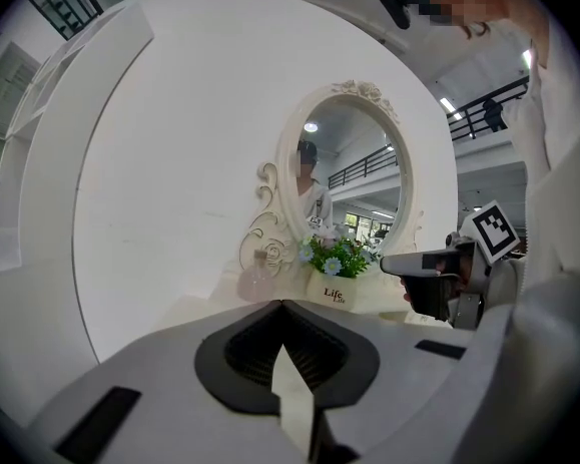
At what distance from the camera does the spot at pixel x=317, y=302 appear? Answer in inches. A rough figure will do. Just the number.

13

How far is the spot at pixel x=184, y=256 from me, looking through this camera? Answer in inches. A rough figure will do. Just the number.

14

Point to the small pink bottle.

x=257, y=279

